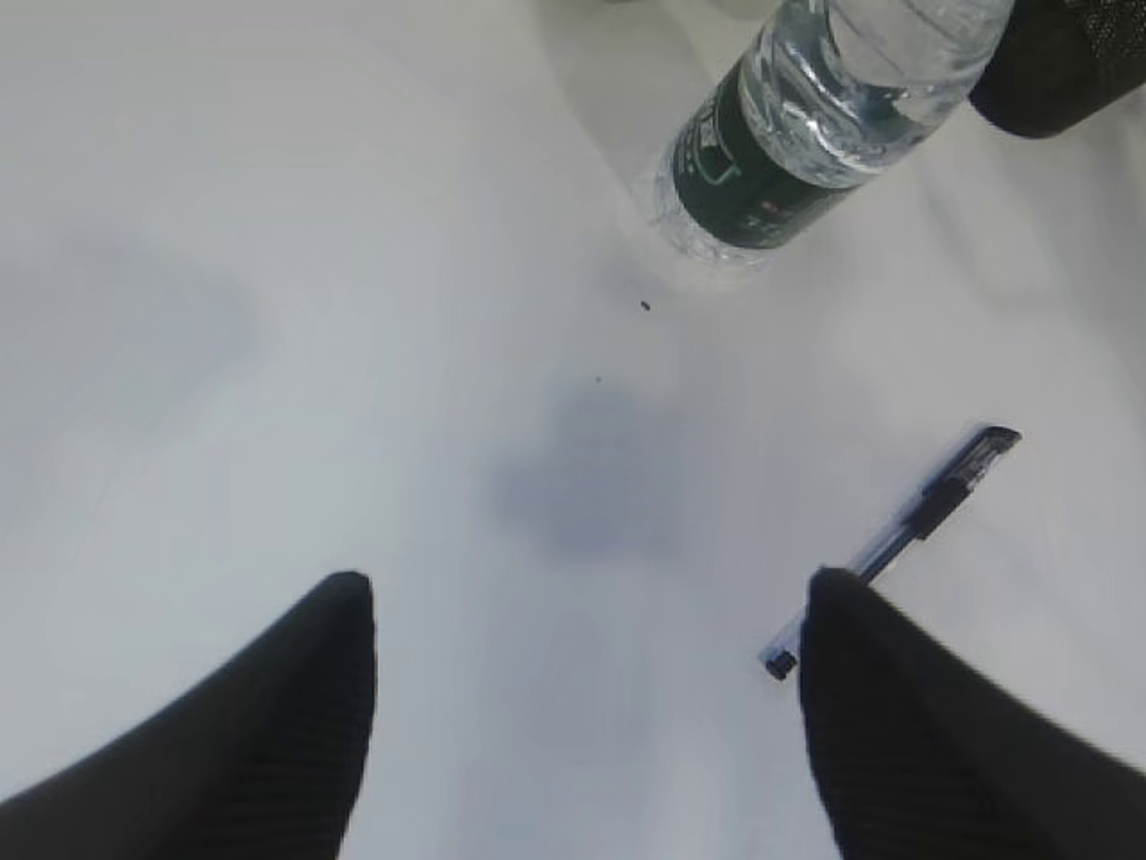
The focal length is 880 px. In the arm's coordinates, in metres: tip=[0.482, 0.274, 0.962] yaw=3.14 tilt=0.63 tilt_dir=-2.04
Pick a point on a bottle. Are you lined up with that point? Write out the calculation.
Bottle: at (842, 85)
Going straight down, the gripper lands at: (405, 590)
Gap right in the image ≈ 0.099 m
Gap up in the image ≈ 0.140 m
Image right, in the arm's axes = (cos(yaw), sin(yaw)) = (cos(3.14), sin(3.14)) = (-1.000, 0.002)
Image up, in the arm's axes = (-sin(yaw), cos(yaw)) = (-0.002, -1.000)
Move = gap right × image right + gap up × image up = 0.099 × (-1.000, 0.002) + 0.140 × (-0.002, -1.000) = (-0.099, -0.140) m
Goal = tip + move = (0.482, 0.274) + (-0.099, -0.140) = (0.383, 0.134) m
Distance to move = √((-0.099)² + (-0.140)²) = 0.171 m
Lined up (within 0.02 m)? 0.171 ≥ 0.02, so no
